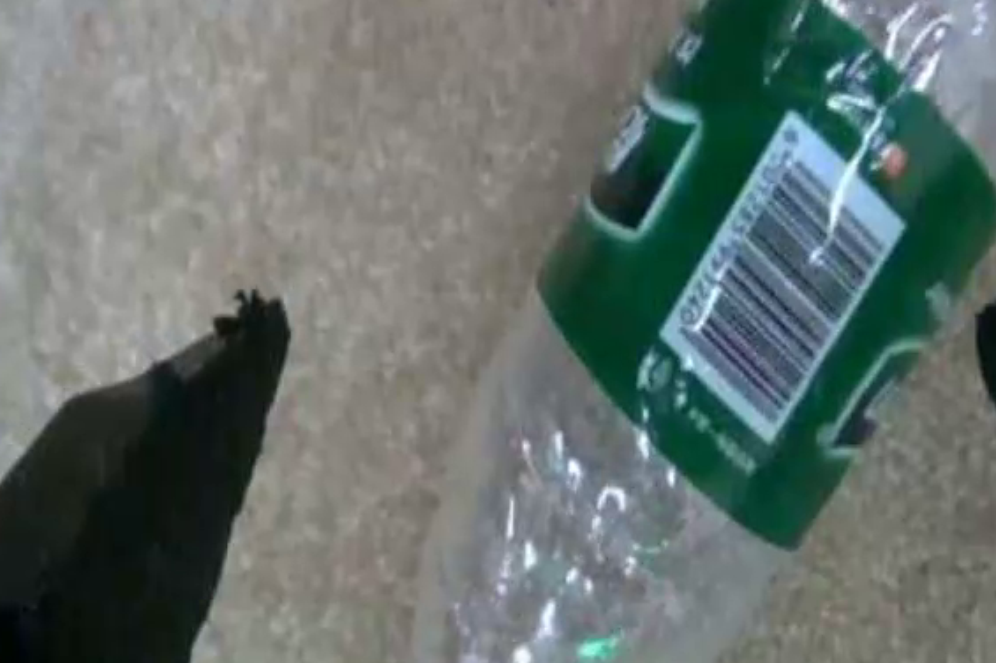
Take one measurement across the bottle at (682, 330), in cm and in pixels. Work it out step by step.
True size ≈ 5.5 cm
Opposite edges: (551, 258), (870, 434)
Size in pixels = √((870 - 551)² + (434 - 258)²) = 364 px
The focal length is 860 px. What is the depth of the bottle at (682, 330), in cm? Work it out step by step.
Distance = focal length × true size / size in pixels = 860 × 5.5 / 364 = 13.0 cm
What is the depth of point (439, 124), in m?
0.195
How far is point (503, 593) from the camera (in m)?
0.146
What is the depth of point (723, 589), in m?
0.138
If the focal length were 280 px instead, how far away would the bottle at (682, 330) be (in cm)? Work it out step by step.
Distance = focal length × true size / size in pixels = 280 × 5.5 / 364 = 4.2 cm
